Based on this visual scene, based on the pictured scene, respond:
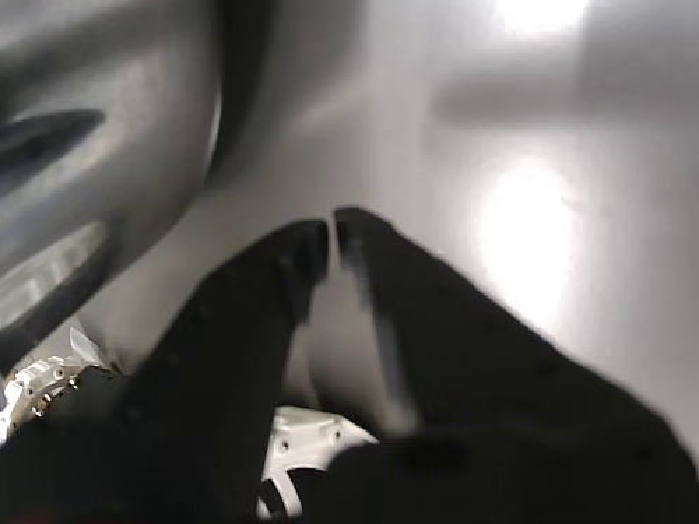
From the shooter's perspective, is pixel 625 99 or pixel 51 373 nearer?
pixel 625 99

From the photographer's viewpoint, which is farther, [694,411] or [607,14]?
[694,411]

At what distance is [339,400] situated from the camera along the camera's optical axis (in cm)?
22.5

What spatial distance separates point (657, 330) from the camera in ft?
0.425

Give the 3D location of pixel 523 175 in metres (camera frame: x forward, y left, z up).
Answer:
(0.131, -0.039, 0.020)

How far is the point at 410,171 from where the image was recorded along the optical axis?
0.149m

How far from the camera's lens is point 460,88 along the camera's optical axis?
12.7cm

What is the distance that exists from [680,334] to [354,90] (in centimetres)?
9.9

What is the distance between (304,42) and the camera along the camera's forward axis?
0.144 metres

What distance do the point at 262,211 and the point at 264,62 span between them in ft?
0.174

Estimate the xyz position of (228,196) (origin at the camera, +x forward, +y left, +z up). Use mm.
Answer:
(199, 41, 22)

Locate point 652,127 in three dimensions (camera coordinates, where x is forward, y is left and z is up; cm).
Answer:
(10.6, -6.0, 2.7)

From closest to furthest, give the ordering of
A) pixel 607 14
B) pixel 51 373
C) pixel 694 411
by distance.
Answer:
1. pixel 607 14
2. pixel 694 411
3. pixel 51 373

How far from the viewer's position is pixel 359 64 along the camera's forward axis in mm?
139

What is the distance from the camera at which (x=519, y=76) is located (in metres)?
0.117

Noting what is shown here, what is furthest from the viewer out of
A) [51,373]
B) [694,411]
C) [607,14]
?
[51,373]

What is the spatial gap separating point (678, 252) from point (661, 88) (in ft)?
0.123

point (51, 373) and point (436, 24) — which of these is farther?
point (51, 373)

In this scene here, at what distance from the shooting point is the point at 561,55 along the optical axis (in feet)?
0.357

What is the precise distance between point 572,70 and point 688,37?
27mm

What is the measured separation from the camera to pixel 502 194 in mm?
137

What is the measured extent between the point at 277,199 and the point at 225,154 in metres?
0.023

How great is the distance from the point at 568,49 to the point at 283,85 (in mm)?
79
